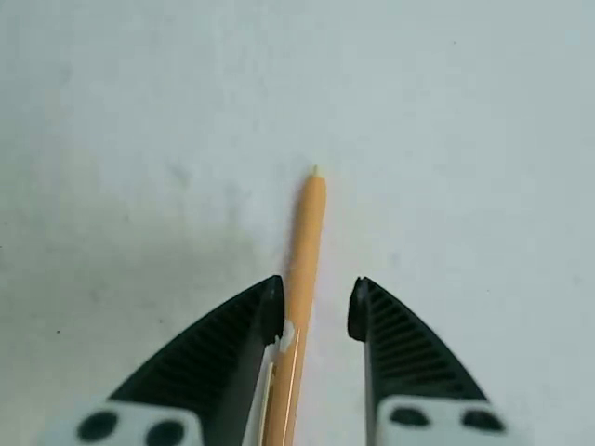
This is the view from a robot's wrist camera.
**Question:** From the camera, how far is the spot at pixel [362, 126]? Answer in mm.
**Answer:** 211

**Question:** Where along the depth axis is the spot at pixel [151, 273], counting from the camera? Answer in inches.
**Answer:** 7.3

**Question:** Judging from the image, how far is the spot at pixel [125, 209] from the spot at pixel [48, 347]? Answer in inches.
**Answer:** 2.6

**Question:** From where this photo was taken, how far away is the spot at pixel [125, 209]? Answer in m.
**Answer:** 0.190

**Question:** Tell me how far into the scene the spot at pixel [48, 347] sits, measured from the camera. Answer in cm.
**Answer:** 17.8

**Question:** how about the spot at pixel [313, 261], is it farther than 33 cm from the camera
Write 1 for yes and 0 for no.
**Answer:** 0

